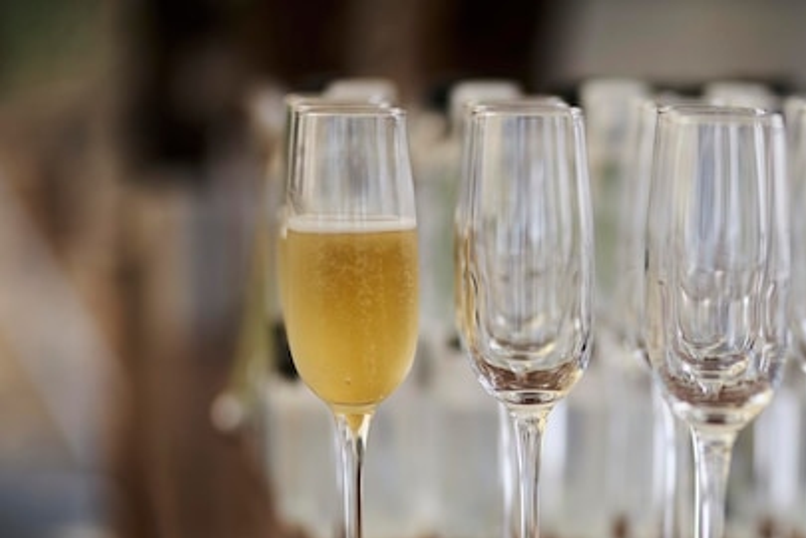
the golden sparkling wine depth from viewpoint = 4.0 ft
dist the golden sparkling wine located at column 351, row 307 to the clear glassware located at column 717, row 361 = 0.5 ft
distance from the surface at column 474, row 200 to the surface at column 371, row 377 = 0.3 ft
